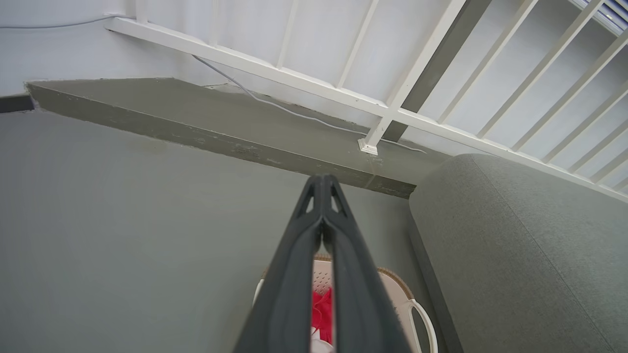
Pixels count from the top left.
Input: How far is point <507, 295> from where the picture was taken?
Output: 38 centimetres
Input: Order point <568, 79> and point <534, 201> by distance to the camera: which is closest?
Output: Point <534, 201>
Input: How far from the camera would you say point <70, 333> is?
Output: 34 centimetres
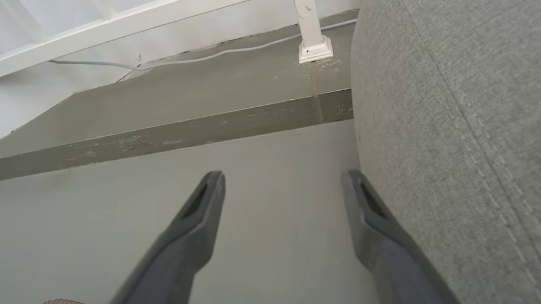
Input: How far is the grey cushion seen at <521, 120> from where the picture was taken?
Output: 10 centimetres
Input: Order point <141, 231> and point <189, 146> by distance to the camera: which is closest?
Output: Point <141, 231>
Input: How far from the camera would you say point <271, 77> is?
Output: 62 centimetres
